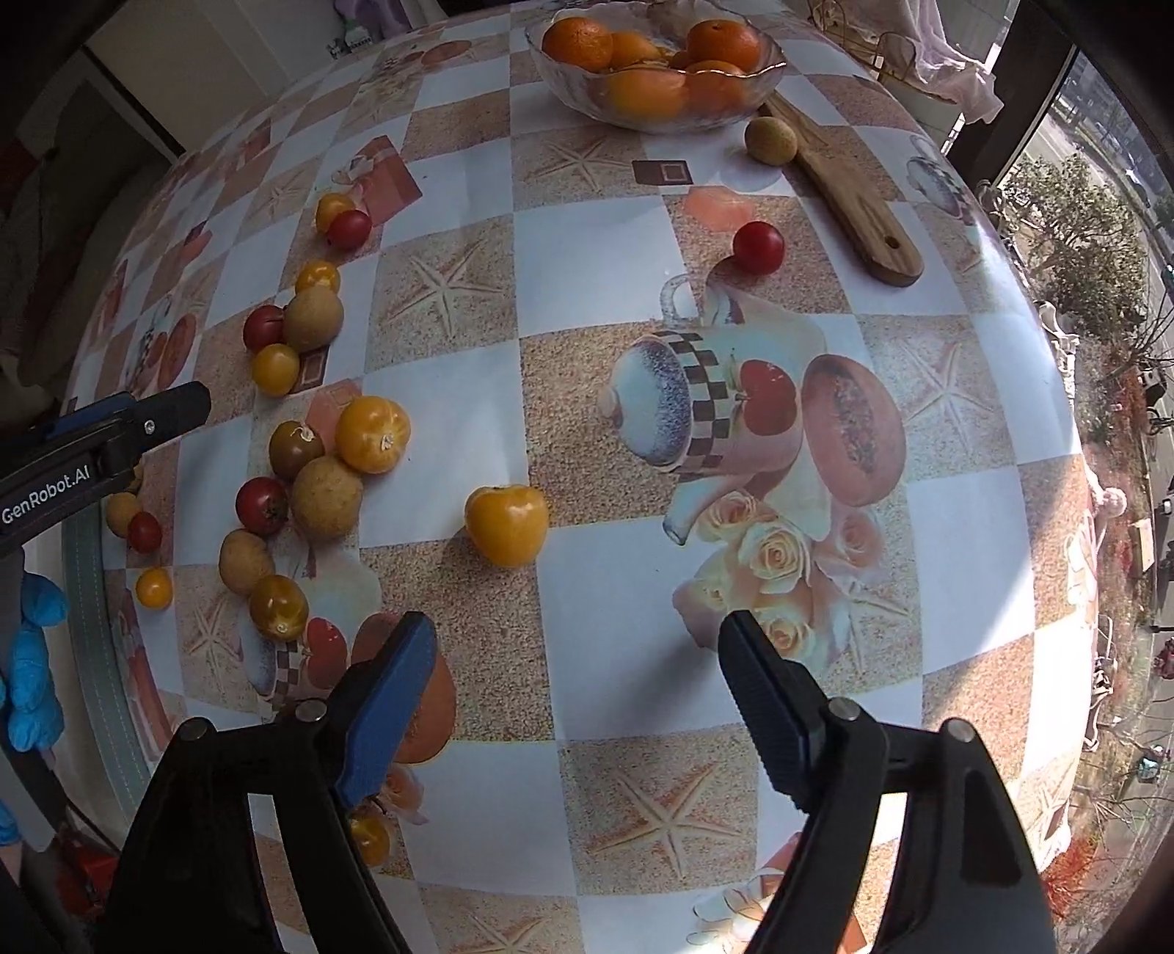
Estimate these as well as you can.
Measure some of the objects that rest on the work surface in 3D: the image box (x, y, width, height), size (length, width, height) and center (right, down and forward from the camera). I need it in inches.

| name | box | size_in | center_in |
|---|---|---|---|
| yellow tomato | [464, 485, 86, 82] | [0.9, 0.8, 0.8] | [-0.8, 0.6, 5.0] |
| small brown potato | [290, 456, 73, 86] | [1.1, 0.8, 0.9] | [-3.3, 0.3, 5.2] |
| yellow tomato | [335, 395, 76, 79] | [0.9, 0.8, 0.8] | [-2.7, -0.5, 5.4] |
| small brown potato | [219, 529, 56, 68] | [0.9, 0.8, 0.8] | [-4.9, 1.2, 5.2] |
| red cherry tomato | [733, 221, 52, 54] | [0.7, 0.7, 0.7] | [2.4, -3.2, 5.6] |

